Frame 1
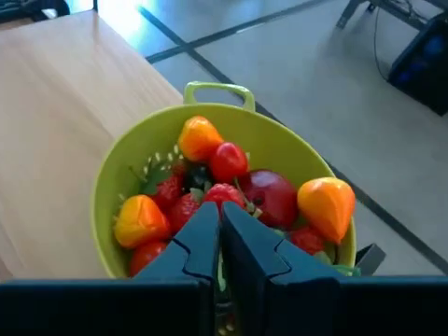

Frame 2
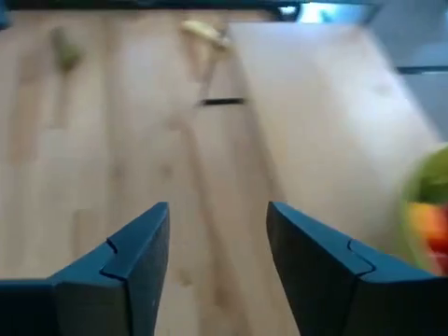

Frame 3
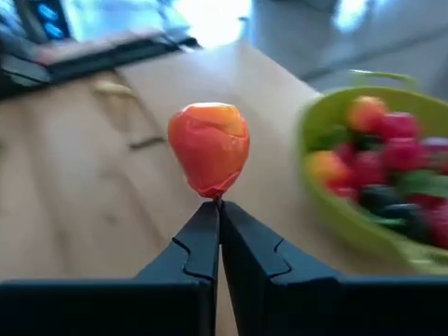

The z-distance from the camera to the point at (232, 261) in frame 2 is 37.5 centimetres.
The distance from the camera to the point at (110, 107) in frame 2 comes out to 45.0 centimetres.
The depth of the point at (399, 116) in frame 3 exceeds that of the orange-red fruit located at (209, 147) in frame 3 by 14.0 centimetres.
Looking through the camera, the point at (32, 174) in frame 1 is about 22.5 centimetres away.
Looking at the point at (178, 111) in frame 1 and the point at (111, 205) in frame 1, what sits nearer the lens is the point at (111, 205) in frame 1.
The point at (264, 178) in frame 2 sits 44.5 centimetres from the camera.
